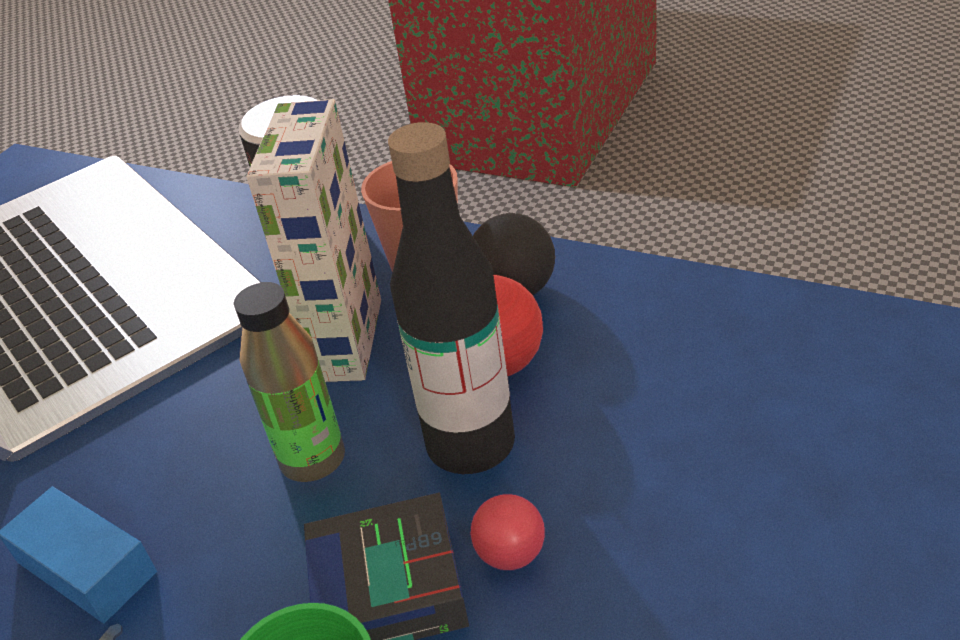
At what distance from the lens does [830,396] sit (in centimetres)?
65.2

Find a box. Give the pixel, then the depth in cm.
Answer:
[317,234], 62.9 cm

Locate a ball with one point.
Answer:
(518, 249)

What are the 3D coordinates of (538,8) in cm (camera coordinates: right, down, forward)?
(10.9, -58.2, 184.8)

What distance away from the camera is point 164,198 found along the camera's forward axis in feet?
2.989

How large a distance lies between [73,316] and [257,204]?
26.4cm

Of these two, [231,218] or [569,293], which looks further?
[231,218]

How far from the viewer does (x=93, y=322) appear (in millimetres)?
782

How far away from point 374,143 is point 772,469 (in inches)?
72.11

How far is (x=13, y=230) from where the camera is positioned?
897 millimetres

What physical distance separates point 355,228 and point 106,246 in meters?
0.283

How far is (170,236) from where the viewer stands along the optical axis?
0.862 meters

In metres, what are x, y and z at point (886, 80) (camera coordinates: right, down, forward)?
(0.934, -0.550, 2.273)

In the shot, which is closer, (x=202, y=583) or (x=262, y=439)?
(x=202, y=583)

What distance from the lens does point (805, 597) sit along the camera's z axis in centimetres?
54.3

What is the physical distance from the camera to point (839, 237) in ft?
6.106

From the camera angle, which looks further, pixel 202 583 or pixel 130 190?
pixel 130 190

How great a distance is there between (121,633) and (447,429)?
0.732 ft

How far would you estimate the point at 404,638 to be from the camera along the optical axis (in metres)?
0.547
